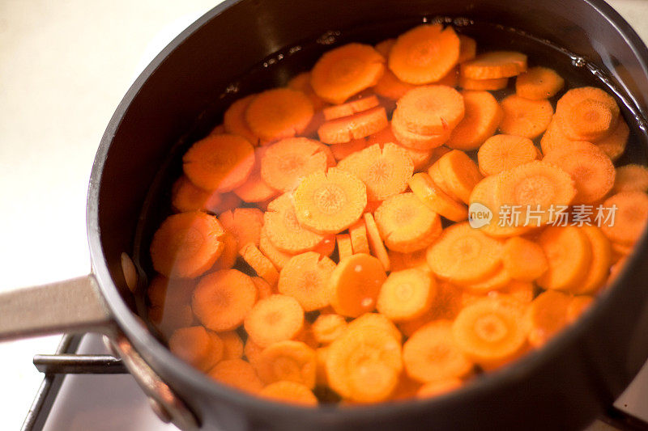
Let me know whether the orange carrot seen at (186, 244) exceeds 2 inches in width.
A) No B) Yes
A
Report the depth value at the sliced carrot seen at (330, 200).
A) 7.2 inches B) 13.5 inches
B
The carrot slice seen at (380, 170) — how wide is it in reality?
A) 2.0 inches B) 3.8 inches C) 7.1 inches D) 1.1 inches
D
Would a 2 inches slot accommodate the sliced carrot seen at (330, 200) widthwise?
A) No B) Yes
B
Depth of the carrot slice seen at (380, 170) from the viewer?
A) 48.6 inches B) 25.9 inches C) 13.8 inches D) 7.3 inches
C
